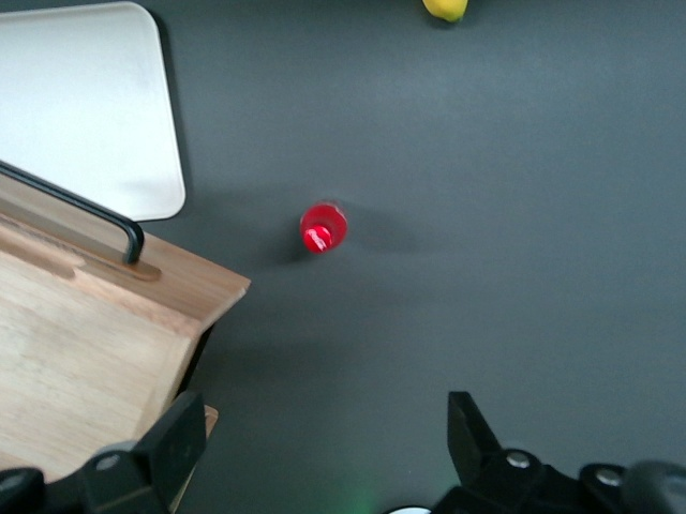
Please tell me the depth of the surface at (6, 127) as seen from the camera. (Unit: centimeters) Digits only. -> 55.0
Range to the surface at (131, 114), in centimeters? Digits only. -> 54.7
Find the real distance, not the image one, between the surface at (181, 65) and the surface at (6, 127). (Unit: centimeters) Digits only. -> 25.4
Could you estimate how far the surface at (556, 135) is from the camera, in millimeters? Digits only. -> 549
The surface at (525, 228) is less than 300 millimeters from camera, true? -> No.
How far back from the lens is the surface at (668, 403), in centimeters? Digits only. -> 62.8
